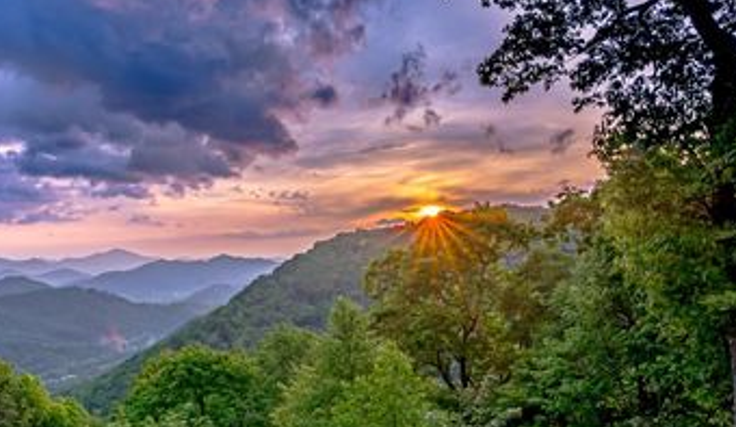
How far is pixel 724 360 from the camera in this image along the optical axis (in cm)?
1366

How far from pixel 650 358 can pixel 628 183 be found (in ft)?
32.2

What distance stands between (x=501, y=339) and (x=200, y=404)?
16540mm

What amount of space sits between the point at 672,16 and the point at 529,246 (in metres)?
15.9

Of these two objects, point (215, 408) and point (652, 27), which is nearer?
point (652, 27)

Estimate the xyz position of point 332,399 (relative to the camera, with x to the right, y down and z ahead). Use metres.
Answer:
(-1.48, 6.61, 21.96)

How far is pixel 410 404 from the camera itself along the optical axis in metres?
14.1

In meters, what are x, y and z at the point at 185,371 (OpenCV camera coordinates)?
(-10.35, 8.78, 32.51)

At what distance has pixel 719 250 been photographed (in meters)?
11.2

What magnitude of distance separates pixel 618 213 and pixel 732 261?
2.00 meters

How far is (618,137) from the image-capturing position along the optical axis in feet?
38.1

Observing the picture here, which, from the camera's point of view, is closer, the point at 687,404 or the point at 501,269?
the point at 687,404

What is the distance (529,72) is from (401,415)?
7684mm

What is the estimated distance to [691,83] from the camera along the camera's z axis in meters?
11.1

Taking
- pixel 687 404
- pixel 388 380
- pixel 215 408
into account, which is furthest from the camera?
pixel 215 408

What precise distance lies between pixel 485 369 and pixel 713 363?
11390 mm

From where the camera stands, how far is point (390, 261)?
26.5m

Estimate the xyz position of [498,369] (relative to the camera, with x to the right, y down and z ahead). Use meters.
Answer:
(4.73, 5.90, 24.74)

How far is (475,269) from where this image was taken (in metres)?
25.2

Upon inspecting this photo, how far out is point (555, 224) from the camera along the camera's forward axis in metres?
23.2

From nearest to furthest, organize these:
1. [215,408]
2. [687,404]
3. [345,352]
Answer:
1. [687,404]
2. [345,352]
3. [215,408]

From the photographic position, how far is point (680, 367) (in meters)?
15.8

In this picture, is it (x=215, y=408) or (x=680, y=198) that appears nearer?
(x=680, y=198)
